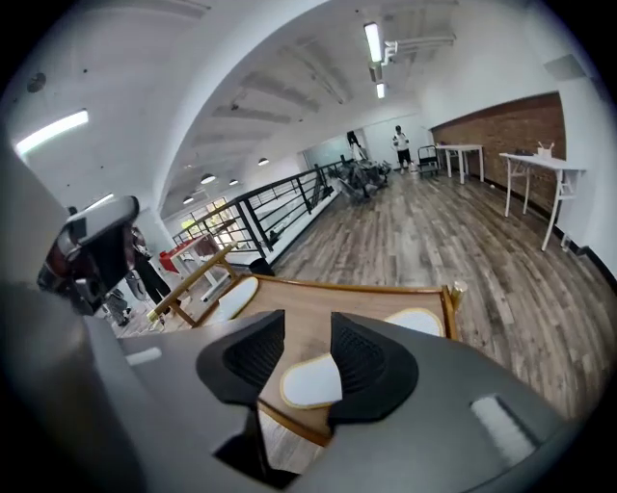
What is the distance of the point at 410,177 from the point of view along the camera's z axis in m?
3.526

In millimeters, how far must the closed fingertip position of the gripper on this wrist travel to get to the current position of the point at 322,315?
213

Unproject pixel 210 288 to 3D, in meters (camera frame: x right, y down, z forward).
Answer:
(-1.398, 0.685, 1.786)

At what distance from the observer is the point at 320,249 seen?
6.187 ft

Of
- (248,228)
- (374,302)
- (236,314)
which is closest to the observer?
(374,302)

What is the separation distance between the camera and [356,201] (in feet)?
9.743

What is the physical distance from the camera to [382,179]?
3368 mm

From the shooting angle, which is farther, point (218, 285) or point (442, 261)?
point (218, 285)

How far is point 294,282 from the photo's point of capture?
0.412m

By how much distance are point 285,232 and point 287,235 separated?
16.0cm

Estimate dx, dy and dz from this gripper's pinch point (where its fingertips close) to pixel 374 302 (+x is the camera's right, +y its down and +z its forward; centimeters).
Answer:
(14.1, 7.5, 16.4)

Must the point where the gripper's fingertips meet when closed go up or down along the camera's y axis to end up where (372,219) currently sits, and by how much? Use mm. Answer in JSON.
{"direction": "up", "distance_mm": 381}

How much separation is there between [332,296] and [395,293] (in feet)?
0.464

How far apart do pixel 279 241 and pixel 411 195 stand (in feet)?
8.492

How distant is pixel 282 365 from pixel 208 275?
6.853 feet

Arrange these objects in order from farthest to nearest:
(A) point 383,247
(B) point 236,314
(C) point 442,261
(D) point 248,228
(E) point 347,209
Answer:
(E) point 347,209 > (D) point 248,228 > (A) point 383,247 > (C) point 442,261 > (B) point 236,314

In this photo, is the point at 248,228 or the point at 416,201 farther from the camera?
the point at 416,201

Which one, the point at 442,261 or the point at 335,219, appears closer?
the point at 442,261

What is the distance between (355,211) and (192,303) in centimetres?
314.5

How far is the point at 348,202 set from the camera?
3.335 metres

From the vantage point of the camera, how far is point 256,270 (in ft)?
5.100

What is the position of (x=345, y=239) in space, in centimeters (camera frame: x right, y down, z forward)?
(48.2, -1.4, 188.5)

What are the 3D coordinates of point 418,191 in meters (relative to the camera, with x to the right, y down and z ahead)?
(2.220, -0.996, 2.456)

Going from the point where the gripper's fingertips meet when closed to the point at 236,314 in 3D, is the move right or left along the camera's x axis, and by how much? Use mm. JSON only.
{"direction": "left", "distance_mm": 205}

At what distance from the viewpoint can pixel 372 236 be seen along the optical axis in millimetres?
1710

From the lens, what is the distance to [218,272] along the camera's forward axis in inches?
94.63

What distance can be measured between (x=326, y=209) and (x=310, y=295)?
323.3 cm
